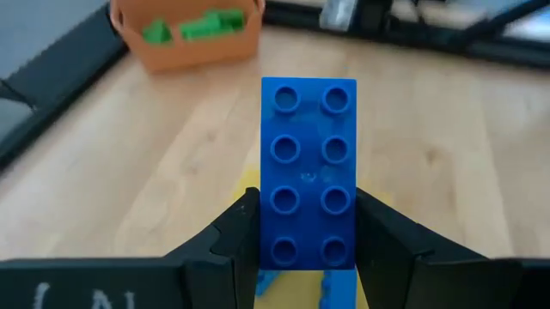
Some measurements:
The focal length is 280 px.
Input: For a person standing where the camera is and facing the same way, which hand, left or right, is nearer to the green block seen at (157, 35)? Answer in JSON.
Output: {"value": "left"}
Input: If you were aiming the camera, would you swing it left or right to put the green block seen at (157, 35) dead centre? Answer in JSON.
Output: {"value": "left"}
